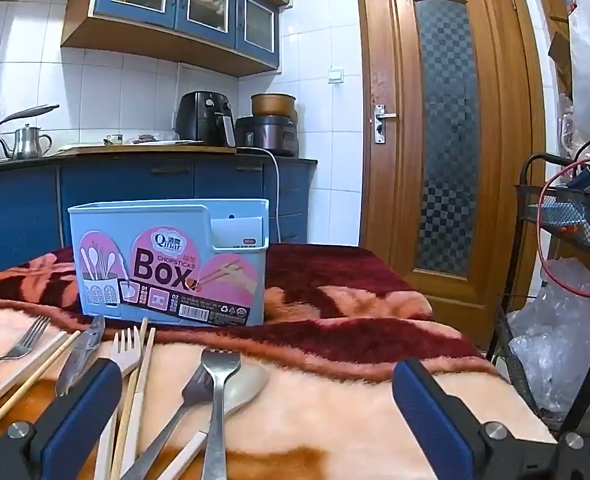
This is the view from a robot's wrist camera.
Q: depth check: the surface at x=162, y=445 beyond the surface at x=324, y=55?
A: no
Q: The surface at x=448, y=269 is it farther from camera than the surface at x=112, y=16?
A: yes
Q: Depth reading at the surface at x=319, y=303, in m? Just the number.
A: 0.341
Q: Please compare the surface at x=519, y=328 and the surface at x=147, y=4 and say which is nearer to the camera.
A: surface at x=519, y=328
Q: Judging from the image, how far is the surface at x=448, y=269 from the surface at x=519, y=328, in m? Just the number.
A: 1.054
